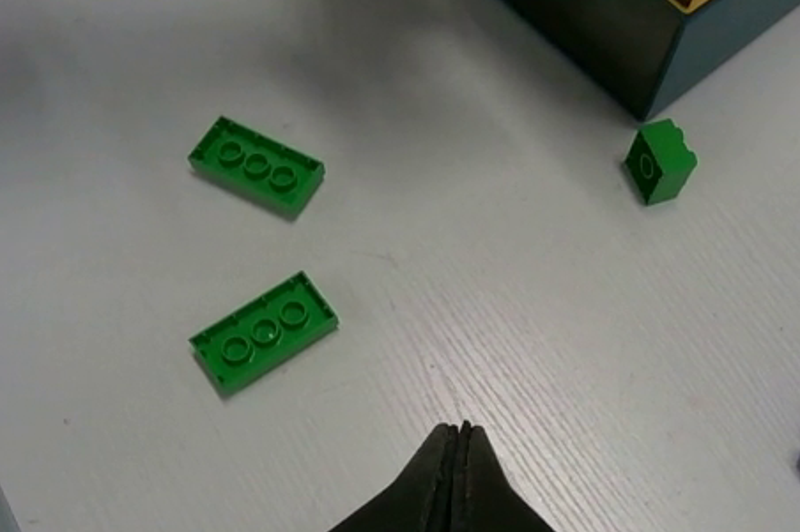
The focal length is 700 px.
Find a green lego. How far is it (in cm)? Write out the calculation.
Location: (289, 319)
Endpoints: (205, 370), (322, 297)
Size in pixels = √((322 − 205)² + (370 − 297)²) = 138 px
Real size ≈ 6.5 cm
Distance = focal length × real size / size in pixels = 700 × 6.5 / 138 = 33.0 cm
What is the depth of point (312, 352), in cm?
34.3
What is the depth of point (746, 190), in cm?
39.7
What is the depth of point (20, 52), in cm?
38.9
